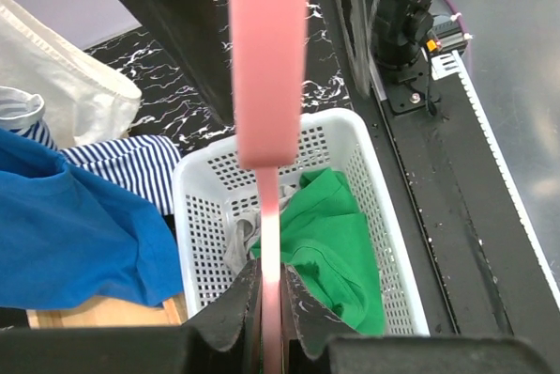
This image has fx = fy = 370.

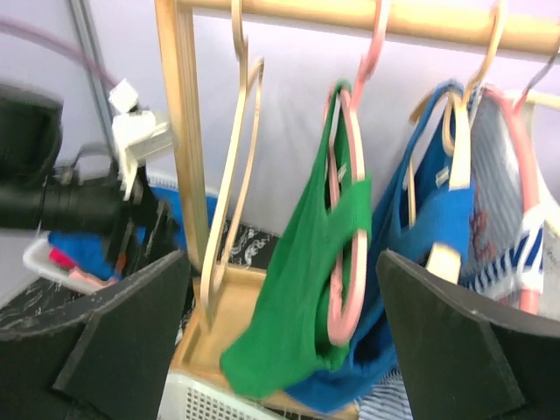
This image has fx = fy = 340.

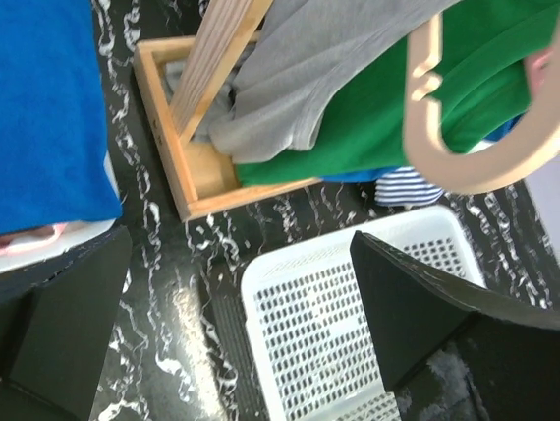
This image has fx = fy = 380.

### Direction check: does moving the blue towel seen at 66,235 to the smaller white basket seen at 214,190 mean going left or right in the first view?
right

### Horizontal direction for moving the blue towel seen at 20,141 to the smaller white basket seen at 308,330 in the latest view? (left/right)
right

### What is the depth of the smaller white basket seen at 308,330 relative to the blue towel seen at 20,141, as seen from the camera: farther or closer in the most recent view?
farther

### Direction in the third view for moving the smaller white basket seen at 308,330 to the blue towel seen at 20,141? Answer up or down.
up

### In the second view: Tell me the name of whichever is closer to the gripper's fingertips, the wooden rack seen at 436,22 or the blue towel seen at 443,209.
the blue towel

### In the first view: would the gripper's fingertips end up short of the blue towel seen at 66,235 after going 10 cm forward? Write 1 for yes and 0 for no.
1

